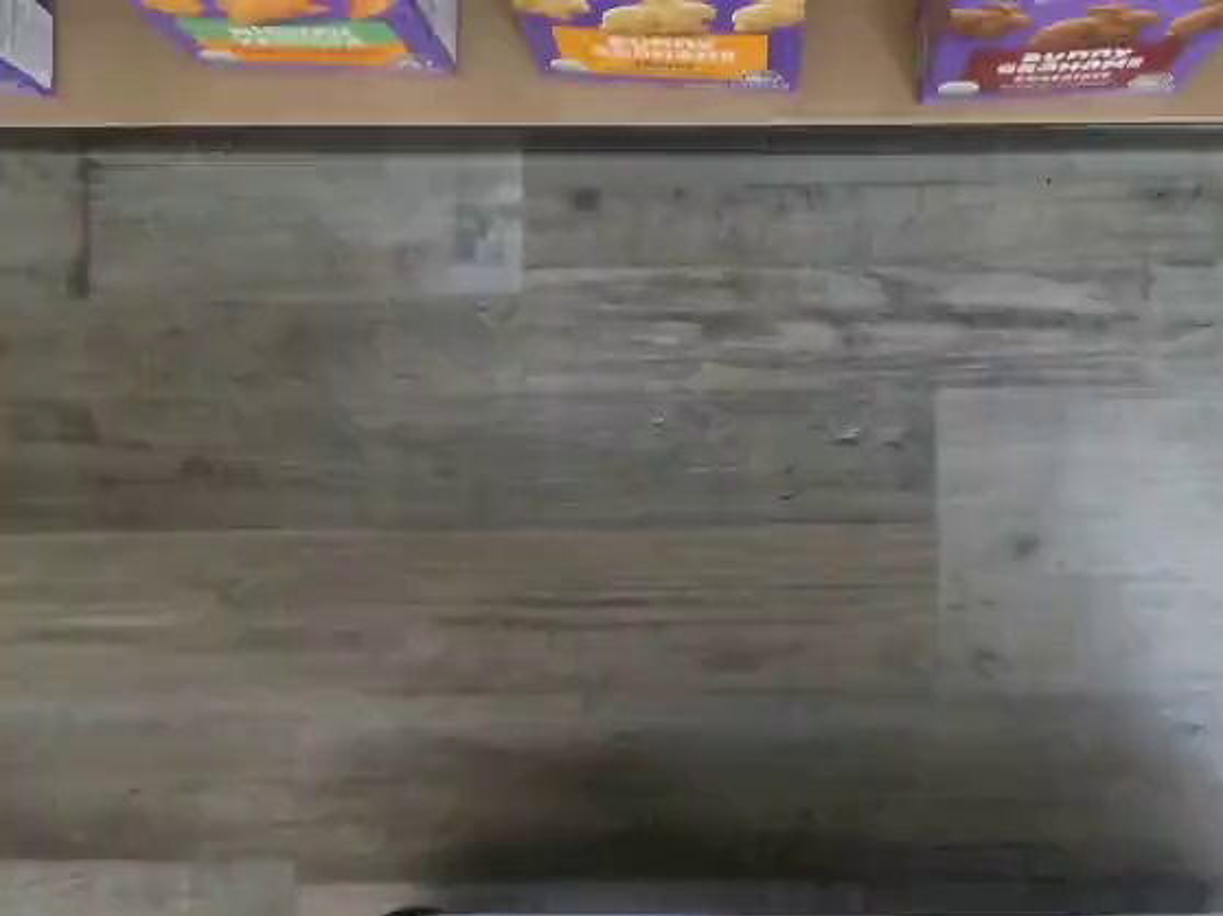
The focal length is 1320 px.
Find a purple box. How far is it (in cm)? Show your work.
Location: (704, 42)
Endpoints: (529, 44), (803, 44)
Span in the image = 803 - 529 = 274 px
Actual span ≈ 13.8 cm
Depth = focal length * actual span / span in the image = 1320 * 13.8 / 274 = 66.5 cm
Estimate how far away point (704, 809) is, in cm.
79.9
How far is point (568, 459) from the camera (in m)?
0.798
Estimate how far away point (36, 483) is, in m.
0.807
